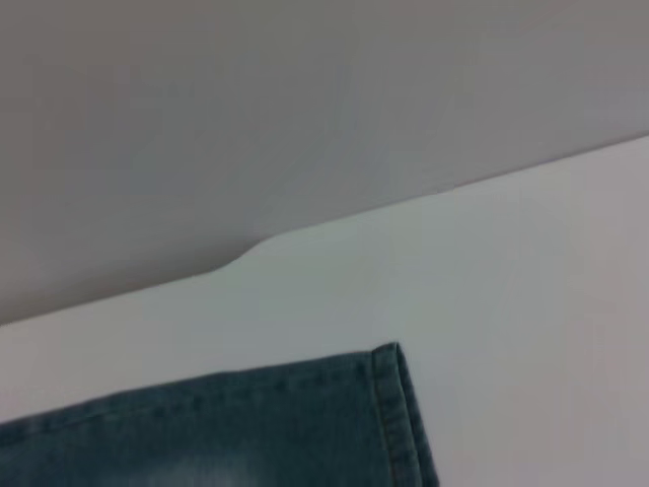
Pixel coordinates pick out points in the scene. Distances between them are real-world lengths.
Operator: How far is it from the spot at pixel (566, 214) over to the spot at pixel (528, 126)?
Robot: Approx. 7.2 centimeters
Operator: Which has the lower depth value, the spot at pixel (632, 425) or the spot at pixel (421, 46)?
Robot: The spot at pixel (632, 425)
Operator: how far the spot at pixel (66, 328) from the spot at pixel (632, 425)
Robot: Approx. 44.8 centimeters
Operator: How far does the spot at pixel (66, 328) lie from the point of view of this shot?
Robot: Approx. 54.4 centimeters
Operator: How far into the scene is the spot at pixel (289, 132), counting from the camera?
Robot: Approx. 45.5 centimeters
